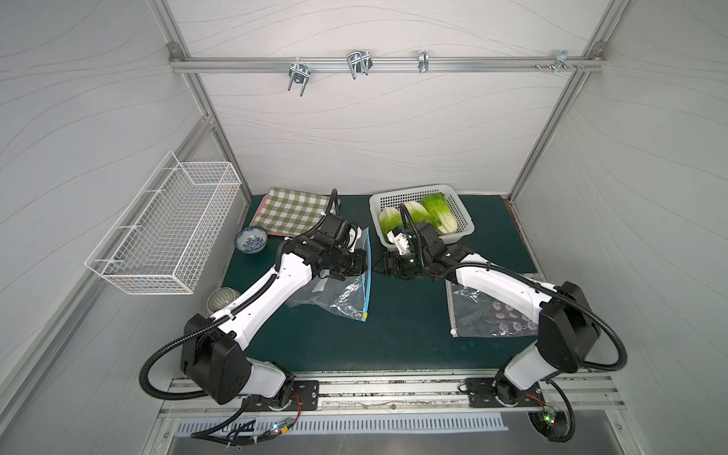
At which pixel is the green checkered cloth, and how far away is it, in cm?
(286, 212), 117.6 cm
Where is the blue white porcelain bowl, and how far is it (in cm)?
(251, 239), 107.1 cm
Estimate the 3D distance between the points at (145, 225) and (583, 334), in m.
0.928
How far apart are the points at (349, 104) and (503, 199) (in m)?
0.795
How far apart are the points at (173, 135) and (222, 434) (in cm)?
81.0
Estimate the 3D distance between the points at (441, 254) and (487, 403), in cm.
44.1
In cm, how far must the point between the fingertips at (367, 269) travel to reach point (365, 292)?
6.3
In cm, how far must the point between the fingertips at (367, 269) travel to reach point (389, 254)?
10.0
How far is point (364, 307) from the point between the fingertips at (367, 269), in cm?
10.3
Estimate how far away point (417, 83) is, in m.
0.890
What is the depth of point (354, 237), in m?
0.662
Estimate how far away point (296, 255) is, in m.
0.546
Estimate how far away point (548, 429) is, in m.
0.733
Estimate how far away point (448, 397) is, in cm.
75.4
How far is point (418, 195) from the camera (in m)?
1.139
